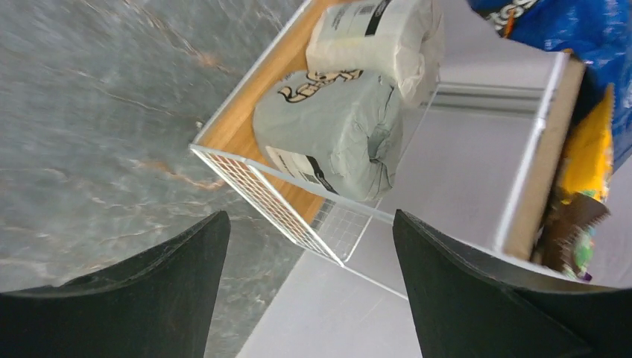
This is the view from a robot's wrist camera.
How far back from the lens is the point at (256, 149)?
12.6 inches
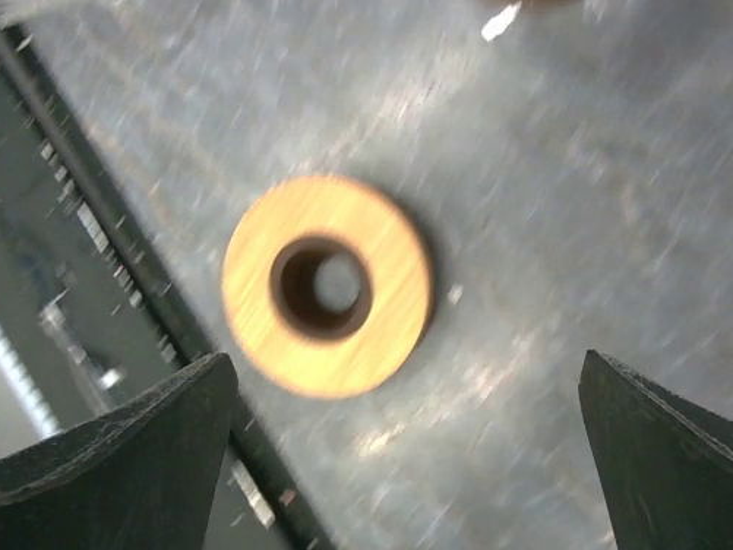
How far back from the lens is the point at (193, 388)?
4.9 inches
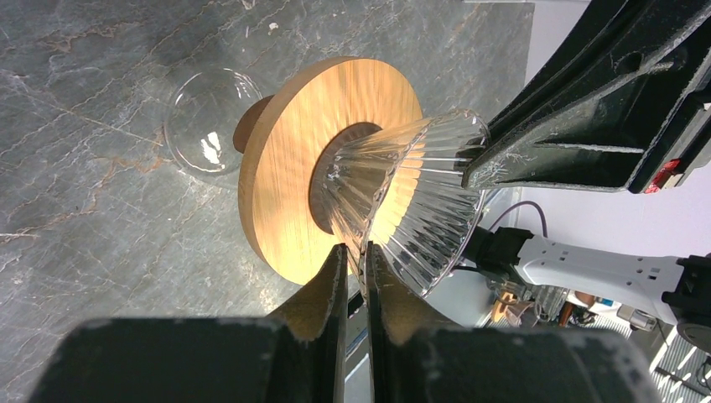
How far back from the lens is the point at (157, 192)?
10.2 inches
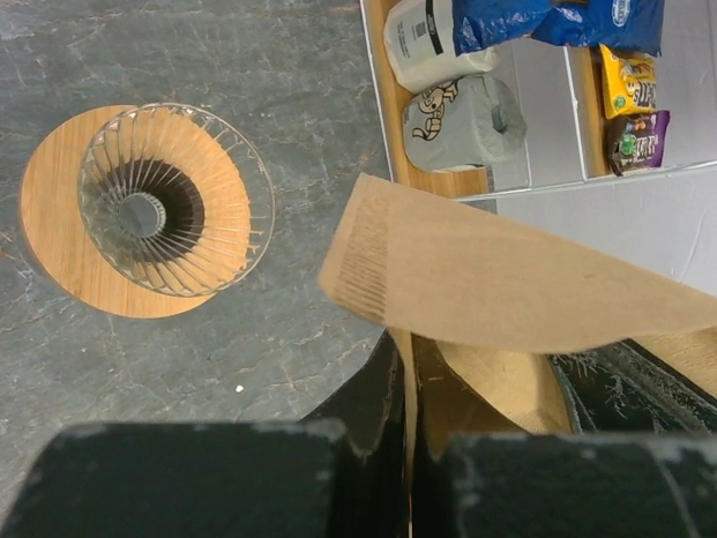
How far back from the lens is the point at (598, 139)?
17.5 inches
